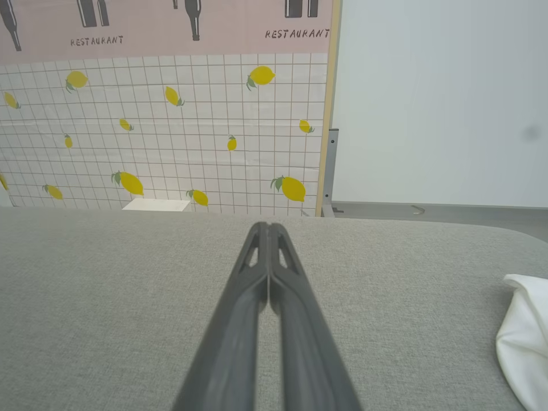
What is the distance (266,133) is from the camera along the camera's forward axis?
2.922 ft

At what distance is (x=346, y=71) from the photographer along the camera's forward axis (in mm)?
936

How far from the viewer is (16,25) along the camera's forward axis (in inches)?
31.15

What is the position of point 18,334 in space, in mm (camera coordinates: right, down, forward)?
(-240, 122, 245)

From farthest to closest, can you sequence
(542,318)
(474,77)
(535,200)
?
(535,200), (474,77), (542,318)

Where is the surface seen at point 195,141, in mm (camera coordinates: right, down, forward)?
(-258, -212, 921)

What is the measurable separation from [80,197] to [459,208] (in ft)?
4.917

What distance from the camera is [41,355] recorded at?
228 mm

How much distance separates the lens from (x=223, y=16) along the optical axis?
0.762m

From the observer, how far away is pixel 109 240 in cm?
39.1

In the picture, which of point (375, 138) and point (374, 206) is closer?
point (375, 138)

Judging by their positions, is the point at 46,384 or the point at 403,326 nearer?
the point at 46,384

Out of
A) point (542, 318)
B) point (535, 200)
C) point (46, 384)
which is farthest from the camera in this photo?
point (535, 200)

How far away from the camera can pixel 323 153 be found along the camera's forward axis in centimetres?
90.7

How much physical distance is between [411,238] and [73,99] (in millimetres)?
1056

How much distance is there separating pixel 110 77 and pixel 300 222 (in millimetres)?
805

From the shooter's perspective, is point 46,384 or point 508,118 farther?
point 508,118

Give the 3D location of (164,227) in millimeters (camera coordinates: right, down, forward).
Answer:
(-168, 34, 426)

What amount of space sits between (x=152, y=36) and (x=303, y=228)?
0.750 metres

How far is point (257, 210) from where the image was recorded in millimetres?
1009

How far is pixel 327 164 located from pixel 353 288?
2.509 feet

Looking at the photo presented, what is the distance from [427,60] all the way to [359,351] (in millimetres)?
977

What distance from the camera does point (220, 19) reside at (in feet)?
2.513
